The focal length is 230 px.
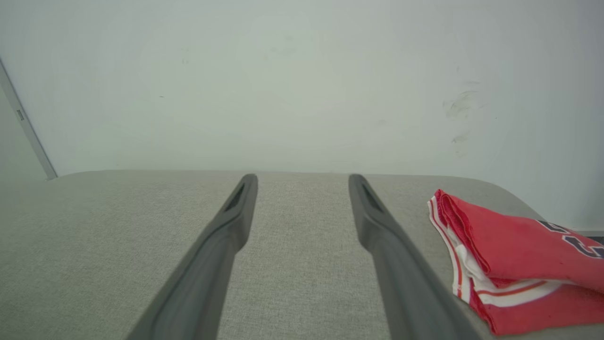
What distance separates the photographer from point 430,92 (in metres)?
0.58

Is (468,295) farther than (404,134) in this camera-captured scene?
No

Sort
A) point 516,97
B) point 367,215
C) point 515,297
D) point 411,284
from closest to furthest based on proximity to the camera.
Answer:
point 411,284
point 367,215
point 515,297
point 516,97

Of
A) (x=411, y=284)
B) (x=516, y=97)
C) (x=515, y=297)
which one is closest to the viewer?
(x=411, y=284)

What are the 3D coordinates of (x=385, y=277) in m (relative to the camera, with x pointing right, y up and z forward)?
(0.026, -0.034, 0.070)

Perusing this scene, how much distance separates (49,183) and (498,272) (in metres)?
0.89

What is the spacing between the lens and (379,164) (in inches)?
26.79

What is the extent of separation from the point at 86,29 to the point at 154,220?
69.9cm

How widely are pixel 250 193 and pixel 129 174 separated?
0.64 metres

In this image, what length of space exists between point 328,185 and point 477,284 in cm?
26.9

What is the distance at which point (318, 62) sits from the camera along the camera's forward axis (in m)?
0.59

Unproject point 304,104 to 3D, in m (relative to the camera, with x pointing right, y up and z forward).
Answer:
(0.011, 0.177, 0.642)

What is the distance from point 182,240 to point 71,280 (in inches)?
5.14

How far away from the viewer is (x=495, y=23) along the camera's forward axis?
1.635 feet

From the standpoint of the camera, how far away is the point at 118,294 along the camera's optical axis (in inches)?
9.70

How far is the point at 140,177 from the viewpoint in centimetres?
54.7

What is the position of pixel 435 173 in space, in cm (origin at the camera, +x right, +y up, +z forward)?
(39.4, -1.7, 66.4)

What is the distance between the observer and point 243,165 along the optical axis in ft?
2.45

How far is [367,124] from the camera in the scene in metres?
0.64

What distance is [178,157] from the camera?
0.78m

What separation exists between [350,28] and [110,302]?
661mm

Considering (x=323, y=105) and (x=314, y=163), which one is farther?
(x=314, y=163)

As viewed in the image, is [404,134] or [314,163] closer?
[404,134]
